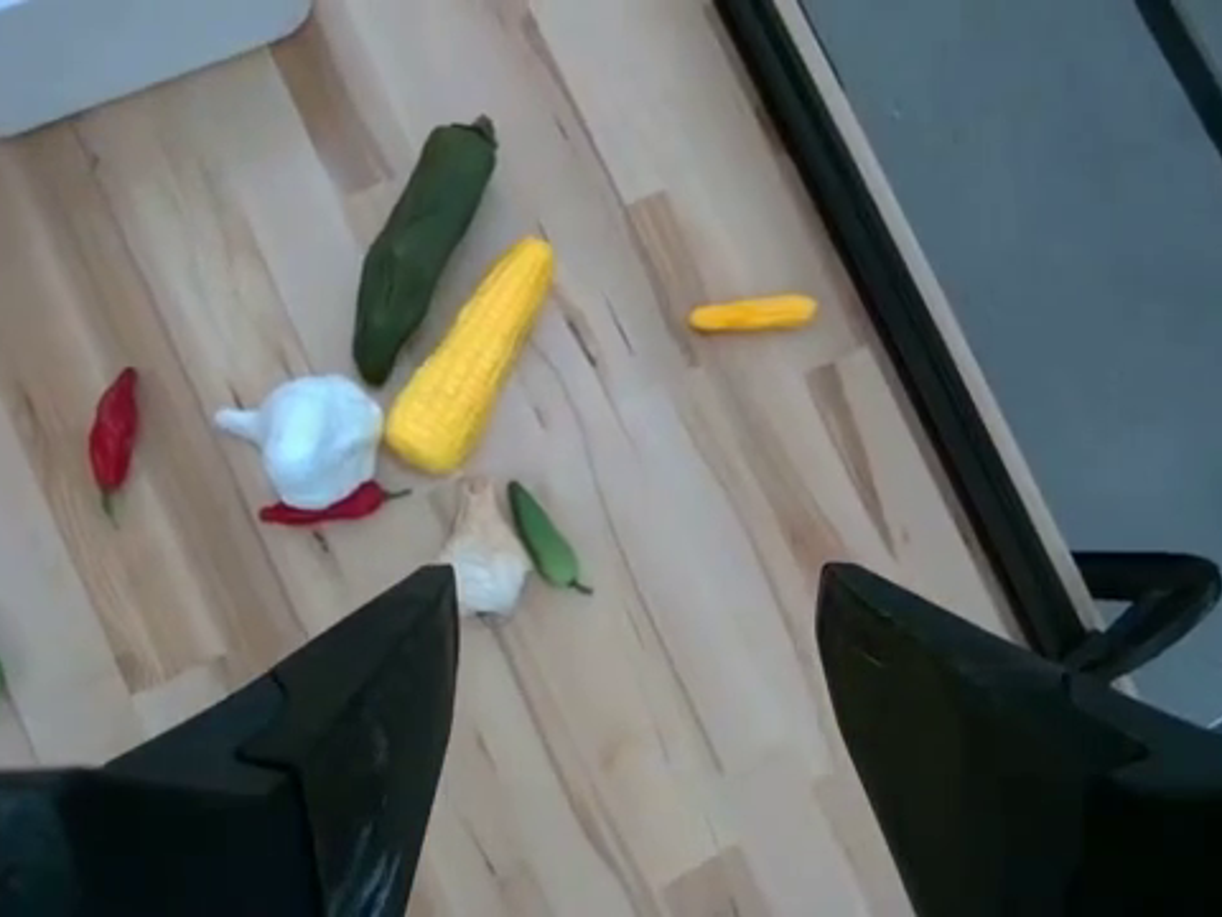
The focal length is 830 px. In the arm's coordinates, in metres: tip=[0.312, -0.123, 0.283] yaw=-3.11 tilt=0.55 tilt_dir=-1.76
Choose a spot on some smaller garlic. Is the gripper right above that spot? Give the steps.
Smaller garlic: pixel (484, 574)
Spot straight below the gripper: (509, 612)
Offset right in the image ≈ -0.011 m
Offset up in the image ≈ 0.016 m
Image right, in the arm's axes = (cos(yaw), sin(yaw)) = (cos(-3.11), sin(-3.11)) = (-1.000, -0.032)
Image up, in the arm's axes = (-sin(yaw), cos(yaw)) = (0.032, -1.000)
Move = offset right · image right + offset up · image up = -0.011 · (-1.000, -0.032) + 0.016 · (0.032, -1.000) = (0.012, -0.016) m
New position = tip + move = (0.312, -0.123) + (0.012, -0.016) = (0.324, -0.139) m
Length of the move = √(0.012² + (-0.016)²) = 0.02000 m
Lined up (within 0.02 m)? 0.02000 ≥ 0.02, so no
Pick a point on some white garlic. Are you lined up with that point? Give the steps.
White garlic: pixel (322, 439)
Spot straight below the gripper: (509, 612)
Offset right in the image ≈ -0.080 m
Offset up in the image ≈ 0.070 m
Image right, in the arm's axes = (cos(yaw), sin(yaw)) = (cos(-3.11), sin(-3.11)) = (-1.000, -0.032)
Image up, in the arm's axes = (-sin(yaw), cos(yaw)) = (0.032, -1.000)
Move = offset right · image right + offset up · image up = -0.080 · (-1.000, -0.032) + 0.070 · (0.032, -1.000) = (0.082, -0.067) m
New position = tip + move = (0.312, -0.123) + (0.082, -0.067) = (0.394, -0.190) m
Length of the move = √(0.082² + (-0.067)²) = 0.106 m
Lined up (within 0.02 m)? 0.106 ≥ 0.02, so no
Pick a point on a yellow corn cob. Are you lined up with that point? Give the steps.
Yellow corn cob: pixel (469, 357)
Spot straight below the gripper: (509, 612)
Offset right in the image ≈ -0.020 m
Offset up in the image ≈ 0.112 m
Image right, in the arm's axes = (cos(yaw), sin(yaw)) = (cos(-3.11), sin(-3.11)) = (-1.000, -0.032)
Image up, in the arm's axes = (-sin(yaw), cos(yaw)) = (0.032, -1.000)
Move = offset right · image right + offset up · image up = -0.020 · (-1.000, -0.032) + 0.112 · (0.032, -1.000) = (0.024, -0.111) m
New position = tip + move = (0.312, -0.123) + (0.024, -0.111) = (0.336, -0.234) m
Length of the move = √(0.024² + (-0.111)²) = 0.114 m
Lined up (within 0.02 m)? 0.114 ≥ 0.02, so no
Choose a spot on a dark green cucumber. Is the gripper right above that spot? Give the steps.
Dark green cucumber: pixel (418, 243)
Spot straight below the gripper: (509, 612)
Offset right in the image ≈ -0.045 m
Offset up in the image ≈ 0.164 m
Image right, in the arm's axes = (cos(yaw), sin(yaw)) = (cos(-3.11), sin(-3.11)) = (-1.000, -0.032)
Image up, in the arm's axes = (-sin(yaw), cos(yaw)) = (0.032, -1.000)
Move = offset right · image right + offset up · image up = -0.045 · (-1.000, -0.032) + 0.164 · (0.032, -1.000) = (0.050, -0.163) m
New position = tip + move = (0.312, -0.123) + (0.050, -0.163) = (0.362, -0.286) m
Length of the move = √(0.050² + (-0.163)²) = 0.170 m
Lined up (within 0.02 m)? 0.170 ≥ 0.02, so no
